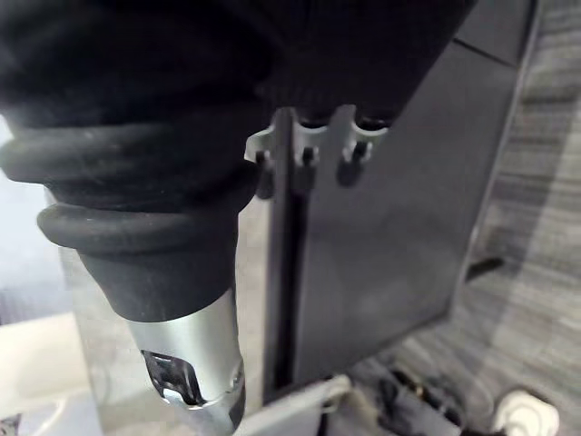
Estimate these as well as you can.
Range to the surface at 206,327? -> 75 mm
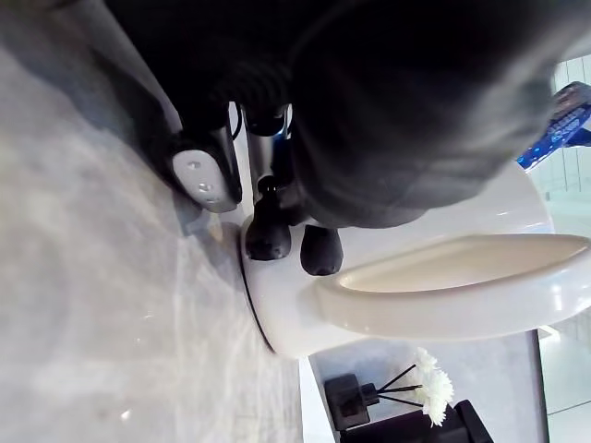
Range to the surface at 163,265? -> 86 mm
